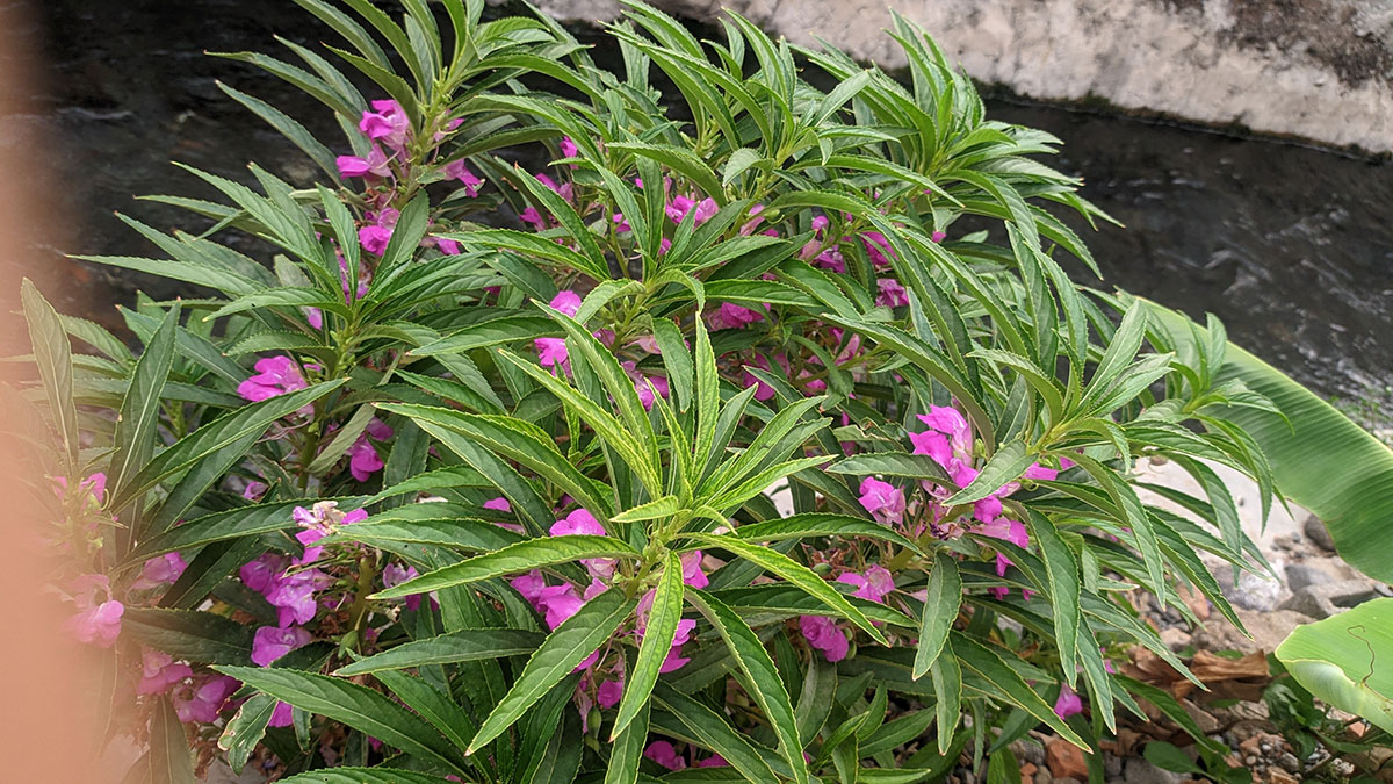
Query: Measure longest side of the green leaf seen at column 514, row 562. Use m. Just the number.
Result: 0.100
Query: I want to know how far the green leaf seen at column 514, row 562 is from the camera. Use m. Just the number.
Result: 0.433
